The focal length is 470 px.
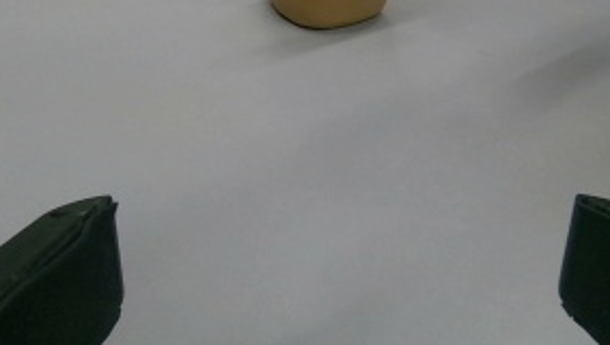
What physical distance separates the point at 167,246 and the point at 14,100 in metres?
0.12

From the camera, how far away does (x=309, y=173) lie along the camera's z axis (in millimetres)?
208

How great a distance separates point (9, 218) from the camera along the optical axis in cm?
17.1

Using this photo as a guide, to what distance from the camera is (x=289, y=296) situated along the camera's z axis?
0.16 metres

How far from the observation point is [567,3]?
0.39 meters

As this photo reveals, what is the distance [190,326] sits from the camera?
15.0 cm

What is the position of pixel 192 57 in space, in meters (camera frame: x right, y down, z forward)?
(-0.064, -0.066, 0.267)

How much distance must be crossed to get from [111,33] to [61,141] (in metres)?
0.10

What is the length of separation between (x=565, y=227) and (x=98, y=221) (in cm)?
19.2

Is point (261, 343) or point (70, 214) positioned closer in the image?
point (70, 214)

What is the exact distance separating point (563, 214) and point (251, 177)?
0.14 meters

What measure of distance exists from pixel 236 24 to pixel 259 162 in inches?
5.13

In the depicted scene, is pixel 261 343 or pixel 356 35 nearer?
pixel 261 343

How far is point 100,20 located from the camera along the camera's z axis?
0.29 m

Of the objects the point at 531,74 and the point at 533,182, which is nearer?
the point at 533,182

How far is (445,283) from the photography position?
174mm

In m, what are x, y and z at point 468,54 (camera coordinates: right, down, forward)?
(0.105, -0.075, 0.306)

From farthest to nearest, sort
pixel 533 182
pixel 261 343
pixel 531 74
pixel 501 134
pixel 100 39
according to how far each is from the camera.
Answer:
pixel 531 74, pixel 100 39, pixel 501 134, pixel 533 182, pixel 261 343

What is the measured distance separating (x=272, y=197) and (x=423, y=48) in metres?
0.17

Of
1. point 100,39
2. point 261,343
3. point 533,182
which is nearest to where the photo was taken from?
point 261,343

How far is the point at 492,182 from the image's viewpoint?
0.715ft

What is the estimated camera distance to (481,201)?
0.21m

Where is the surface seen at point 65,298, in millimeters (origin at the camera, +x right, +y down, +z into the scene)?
(-37, 19, 70)
